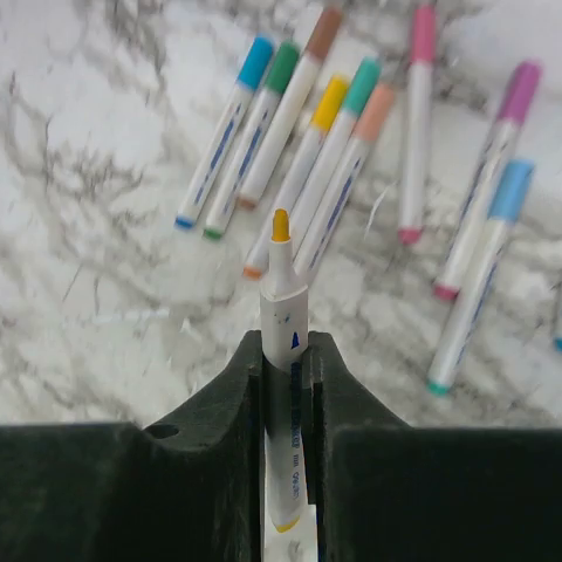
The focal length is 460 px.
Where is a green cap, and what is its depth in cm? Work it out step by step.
Pixel: (287, 57)
Endpoints: (273, 90), (292, 42)
Apparent size = √((292 − 273)² + (90 − 42)²) = 52 px
Real size ≈ 3.0 cm
Depth = focal length × real size / apparent size = 460 × 3.0 / 52 = 26.5 cm
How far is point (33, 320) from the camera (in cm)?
33.0
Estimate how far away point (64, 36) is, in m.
0.327
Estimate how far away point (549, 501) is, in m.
0.031
